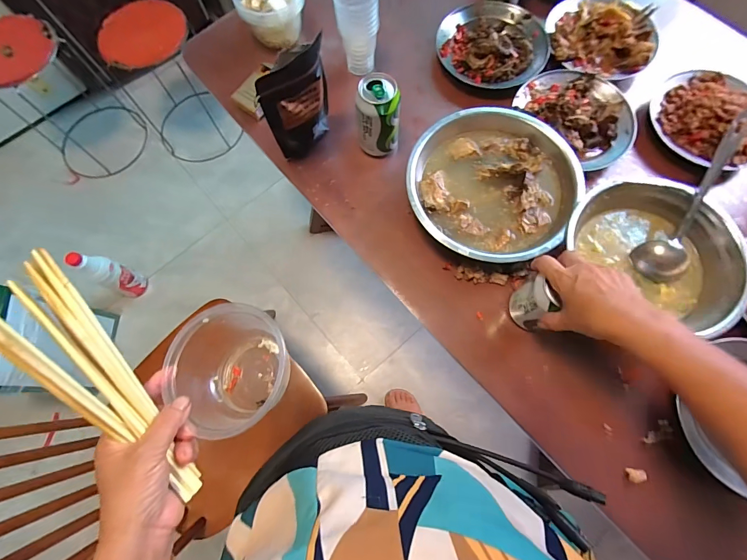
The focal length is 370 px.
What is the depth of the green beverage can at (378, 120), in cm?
55.8
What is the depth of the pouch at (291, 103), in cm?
54.2
